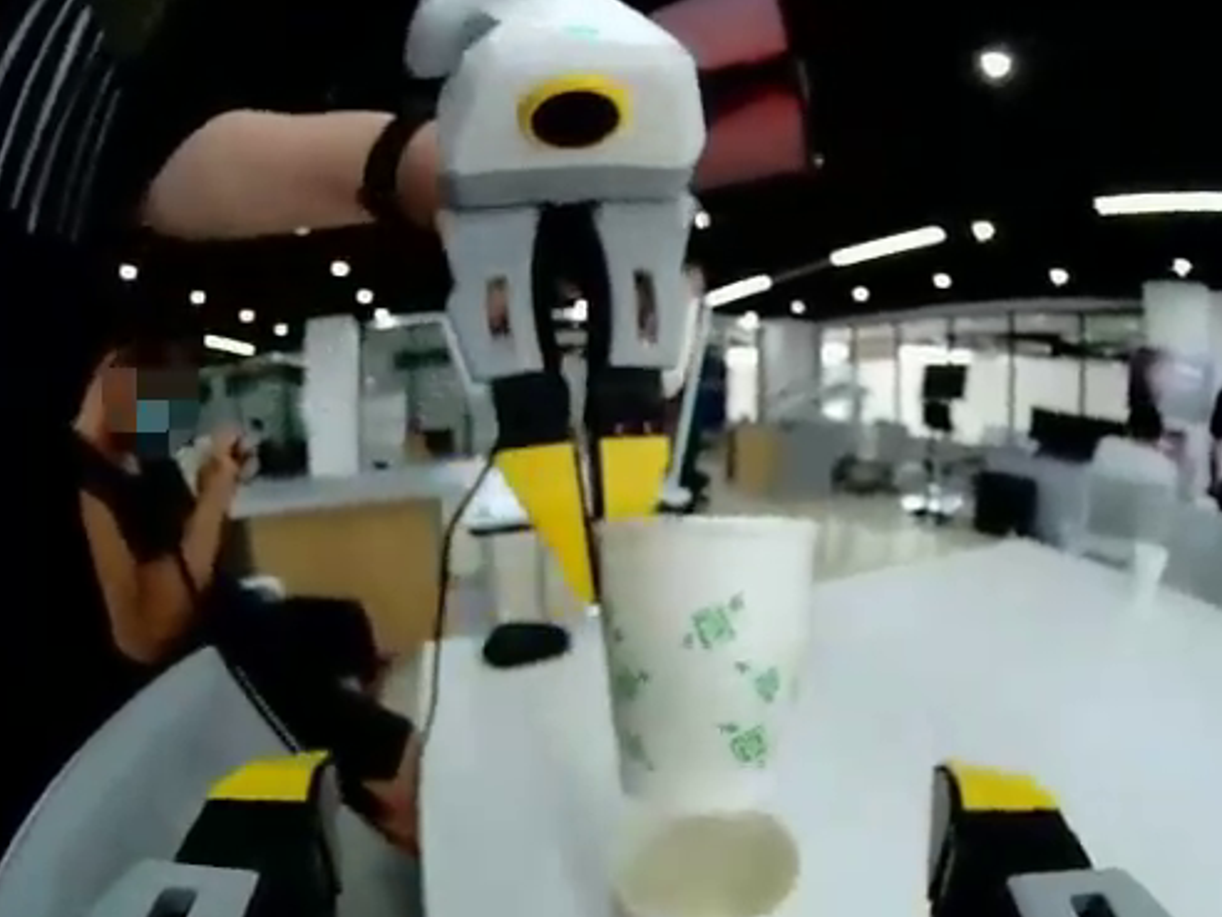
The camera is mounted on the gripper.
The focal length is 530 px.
need width of the cup located at (706, 595)
Round it. 5 cm
